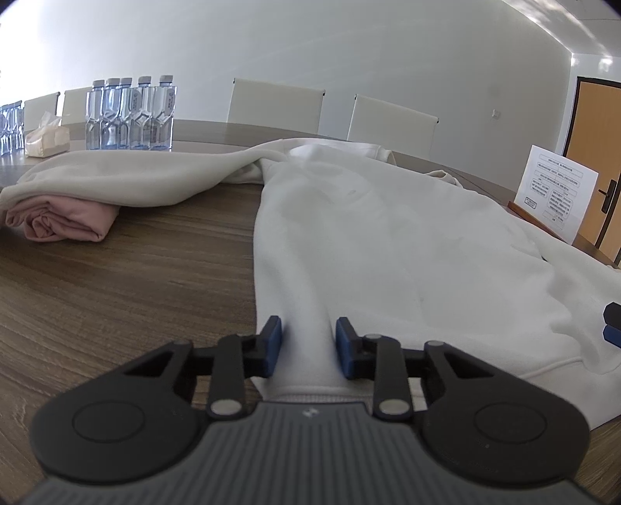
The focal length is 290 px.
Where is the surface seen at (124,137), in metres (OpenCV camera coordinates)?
(-0.390, -0.248, 0.475)

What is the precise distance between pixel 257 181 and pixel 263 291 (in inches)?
9.65

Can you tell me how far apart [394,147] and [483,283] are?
1.078 metres

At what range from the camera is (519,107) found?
2001 mm

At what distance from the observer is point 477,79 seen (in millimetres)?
1919

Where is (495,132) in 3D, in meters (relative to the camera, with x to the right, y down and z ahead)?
(1.730, -1.172, 2.151)

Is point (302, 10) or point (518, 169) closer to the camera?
point (302, 10)

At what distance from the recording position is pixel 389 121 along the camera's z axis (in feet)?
3.763

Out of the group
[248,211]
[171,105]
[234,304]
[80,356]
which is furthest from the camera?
[171,105]

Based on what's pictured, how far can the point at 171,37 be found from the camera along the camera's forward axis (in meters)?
1.727

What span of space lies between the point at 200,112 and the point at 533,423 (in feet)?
8.504

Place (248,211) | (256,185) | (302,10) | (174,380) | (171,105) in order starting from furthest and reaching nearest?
1. (302,10)
2. (171,105)
3. (256,185)
4. (248,211)
5. (174,380)

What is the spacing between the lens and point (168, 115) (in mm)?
484

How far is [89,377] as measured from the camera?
10.8 centimetres

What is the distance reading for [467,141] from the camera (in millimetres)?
2220

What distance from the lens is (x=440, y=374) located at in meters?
0.073

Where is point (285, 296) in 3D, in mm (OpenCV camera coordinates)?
(-15, 22, 163)

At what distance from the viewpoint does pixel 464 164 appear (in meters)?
2.324

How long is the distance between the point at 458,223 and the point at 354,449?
0.380 metres

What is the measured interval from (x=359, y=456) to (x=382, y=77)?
8.222ft

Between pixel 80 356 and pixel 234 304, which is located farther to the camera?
pixel 234 304

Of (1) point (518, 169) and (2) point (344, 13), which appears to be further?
(1) point (518, 169)
